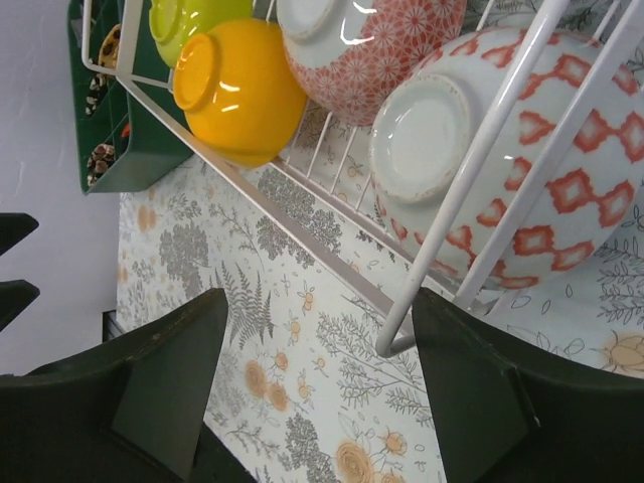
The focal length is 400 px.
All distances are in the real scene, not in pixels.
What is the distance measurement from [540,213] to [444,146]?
0.132 ft

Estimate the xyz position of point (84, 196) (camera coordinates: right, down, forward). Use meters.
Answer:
(-0.439, -0.091, 0.722)

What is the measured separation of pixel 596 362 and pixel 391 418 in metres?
0.15

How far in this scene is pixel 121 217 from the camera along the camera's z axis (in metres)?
0.73

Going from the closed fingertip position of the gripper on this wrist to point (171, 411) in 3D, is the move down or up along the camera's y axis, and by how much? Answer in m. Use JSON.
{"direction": "down", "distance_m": 0.022}

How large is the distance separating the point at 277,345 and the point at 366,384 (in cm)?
11.6

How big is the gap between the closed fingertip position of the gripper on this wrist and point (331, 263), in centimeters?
4.2

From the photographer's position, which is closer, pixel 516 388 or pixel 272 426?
pixel 516 388

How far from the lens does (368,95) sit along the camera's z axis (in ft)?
0.69

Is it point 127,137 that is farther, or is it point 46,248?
point 46,248

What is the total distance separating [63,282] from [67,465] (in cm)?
81.1

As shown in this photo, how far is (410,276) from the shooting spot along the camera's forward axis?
11.8 cm

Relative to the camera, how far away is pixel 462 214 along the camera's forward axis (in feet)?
0.47

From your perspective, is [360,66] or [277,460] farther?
[277,460]

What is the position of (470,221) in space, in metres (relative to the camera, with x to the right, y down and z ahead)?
(0.054, -0.009, 0.144)

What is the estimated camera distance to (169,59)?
0.34 metres

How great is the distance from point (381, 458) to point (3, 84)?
29.41 inches

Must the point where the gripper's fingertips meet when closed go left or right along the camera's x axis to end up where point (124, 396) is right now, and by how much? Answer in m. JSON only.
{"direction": "left", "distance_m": 0.036}

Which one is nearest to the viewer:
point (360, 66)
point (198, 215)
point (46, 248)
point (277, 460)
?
point (360, 66)

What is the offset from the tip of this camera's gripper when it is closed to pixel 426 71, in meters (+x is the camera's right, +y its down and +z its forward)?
(0.043, -0.090, 0.010)

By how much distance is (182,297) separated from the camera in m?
0.55

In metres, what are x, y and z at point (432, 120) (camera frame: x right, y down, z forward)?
(0.041, -0.047, 0.146)

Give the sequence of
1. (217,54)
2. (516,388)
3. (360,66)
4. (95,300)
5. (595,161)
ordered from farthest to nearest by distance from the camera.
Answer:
(95,300) → (217,54) → (360,66) → (595,161) → (516,388)

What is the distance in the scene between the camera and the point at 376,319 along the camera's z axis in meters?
0.30

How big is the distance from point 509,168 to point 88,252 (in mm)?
804

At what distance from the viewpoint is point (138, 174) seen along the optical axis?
1.770ft

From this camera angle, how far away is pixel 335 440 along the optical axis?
1.124 feet
